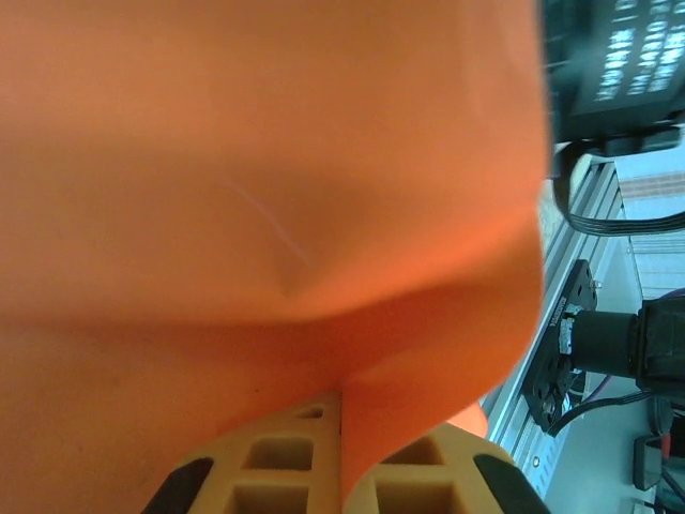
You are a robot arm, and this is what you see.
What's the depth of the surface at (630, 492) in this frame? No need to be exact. 635mm or so.
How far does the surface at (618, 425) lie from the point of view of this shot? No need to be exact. I'd estimate 596mm.
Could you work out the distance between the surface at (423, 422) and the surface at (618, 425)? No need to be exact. My estimate is 688mm.
